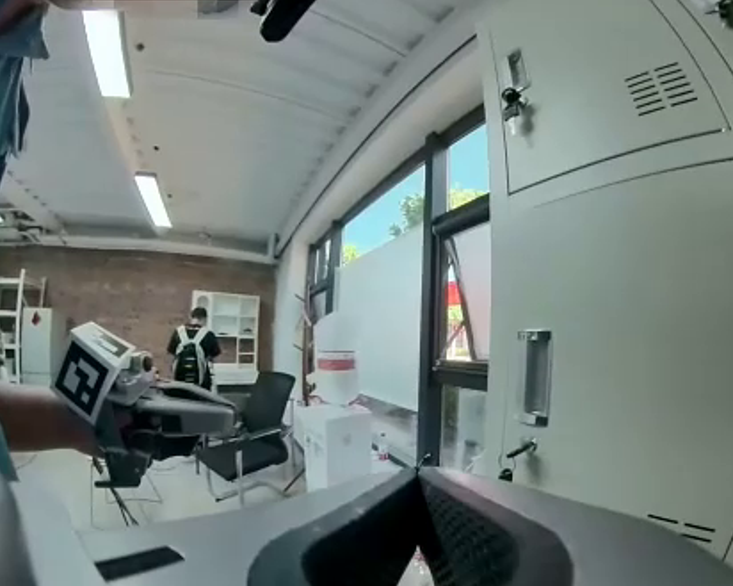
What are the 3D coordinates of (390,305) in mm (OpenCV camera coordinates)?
(181, 93, 2051)

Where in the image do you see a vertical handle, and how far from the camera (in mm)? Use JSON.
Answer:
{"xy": [534, 380], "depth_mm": 262}

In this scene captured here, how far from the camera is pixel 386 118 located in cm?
179.6

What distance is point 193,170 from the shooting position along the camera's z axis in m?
2.76

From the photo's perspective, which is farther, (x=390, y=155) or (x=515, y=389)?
(x=390, y=155)

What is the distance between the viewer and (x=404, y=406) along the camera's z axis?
1740 mm

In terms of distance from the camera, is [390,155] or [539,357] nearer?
[539,357]

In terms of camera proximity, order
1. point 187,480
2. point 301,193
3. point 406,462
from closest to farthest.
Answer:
point 406,462
point 187,480
point 301,193

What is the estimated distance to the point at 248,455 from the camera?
1.61 m

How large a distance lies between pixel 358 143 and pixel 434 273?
51.91 inches

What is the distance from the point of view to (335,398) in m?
1.40

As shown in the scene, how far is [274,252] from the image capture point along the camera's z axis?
485.4cm

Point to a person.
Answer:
(194,353)

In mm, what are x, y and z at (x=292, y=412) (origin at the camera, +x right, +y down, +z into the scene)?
(-861, 1303, 2822)

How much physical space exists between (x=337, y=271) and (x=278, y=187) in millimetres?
1289

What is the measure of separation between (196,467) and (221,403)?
2857 mm

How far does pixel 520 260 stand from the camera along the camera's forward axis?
0.31 m

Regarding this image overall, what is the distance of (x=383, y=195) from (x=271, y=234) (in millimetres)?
2870

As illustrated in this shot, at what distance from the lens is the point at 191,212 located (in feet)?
12.22
